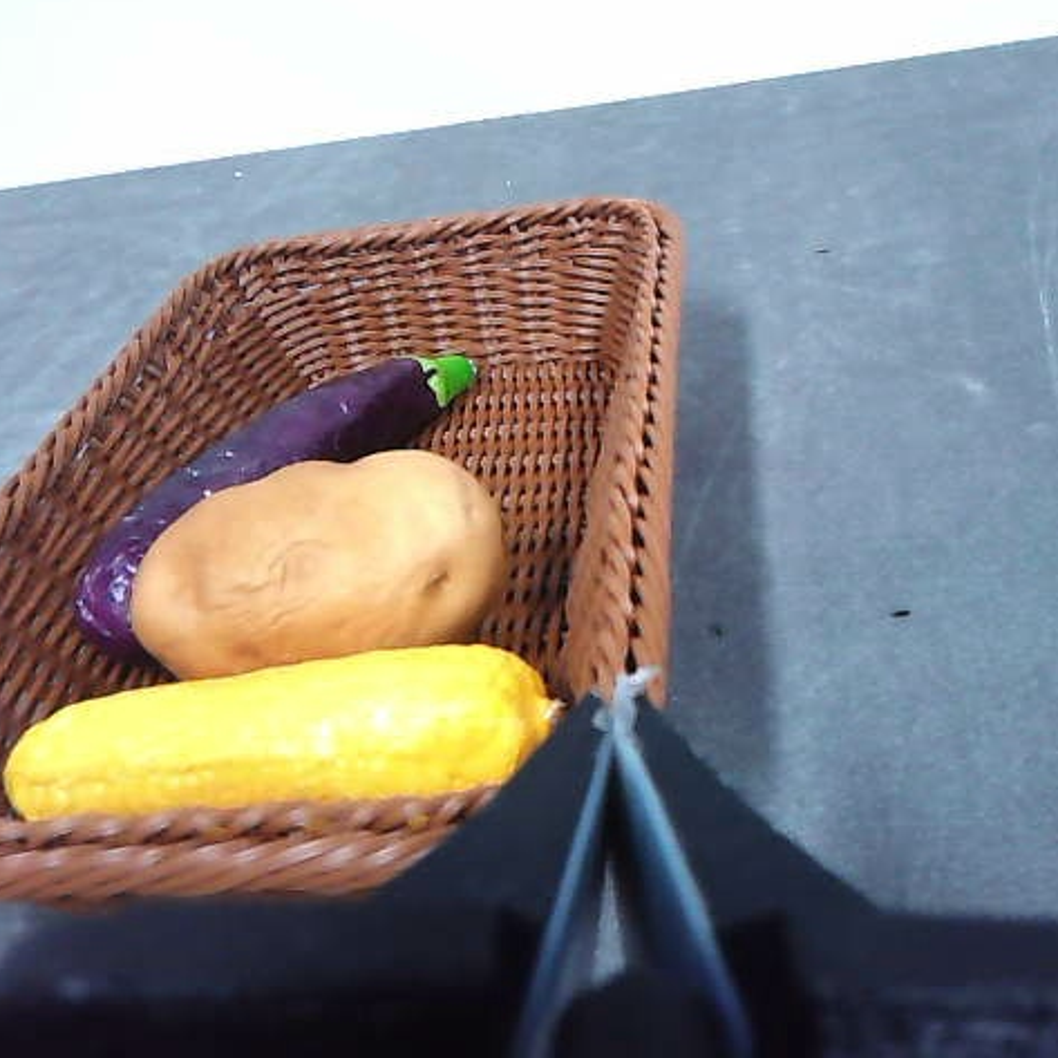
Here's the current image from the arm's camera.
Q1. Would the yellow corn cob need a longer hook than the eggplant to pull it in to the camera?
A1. no

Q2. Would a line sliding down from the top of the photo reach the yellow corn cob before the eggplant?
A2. no

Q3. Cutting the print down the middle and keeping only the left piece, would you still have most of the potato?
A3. yes

